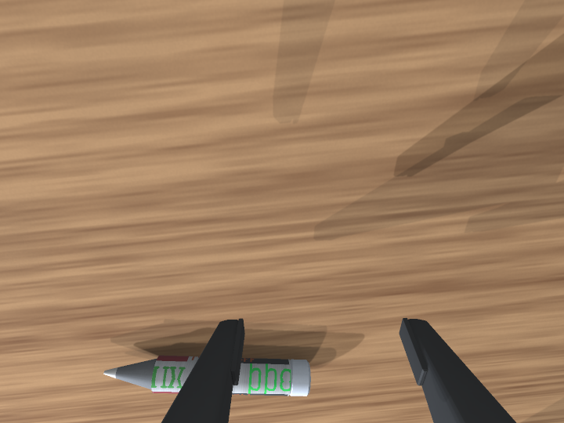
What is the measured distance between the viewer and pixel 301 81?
0.10m

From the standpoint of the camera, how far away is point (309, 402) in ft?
0.58

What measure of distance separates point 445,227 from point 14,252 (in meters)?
0.17

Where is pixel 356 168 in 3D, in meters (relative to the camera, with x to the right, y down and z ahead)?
(0.026, -0.015, 0.112)

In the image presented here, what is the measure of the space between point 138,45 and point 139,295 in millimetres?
96

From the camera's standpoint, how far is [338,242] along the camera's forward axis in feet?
0.41

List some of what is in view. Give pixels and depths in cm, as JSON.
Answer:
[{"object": "marker", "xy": [251, 377], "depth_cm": 14.5}]

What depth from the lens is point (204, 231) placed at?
0.12m

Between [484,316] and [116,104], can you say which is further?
[484,316]

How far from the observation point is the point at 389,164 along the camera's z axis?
0.366 feet

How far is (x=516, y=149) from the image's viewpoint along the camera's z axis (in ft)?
0.36

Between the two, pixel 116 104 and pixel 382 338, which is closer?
pixel 116 104

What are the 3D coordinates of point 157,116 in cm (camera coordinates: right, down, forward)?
(-3.9, -3.0, 10.0)

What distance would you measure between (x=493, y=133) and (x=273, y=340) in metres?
0.12

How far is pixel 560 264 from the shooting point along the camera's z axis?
0.14 m

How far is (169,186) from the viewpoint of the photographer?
11.2cm

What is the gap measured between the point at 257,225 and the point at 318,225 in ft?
0.08
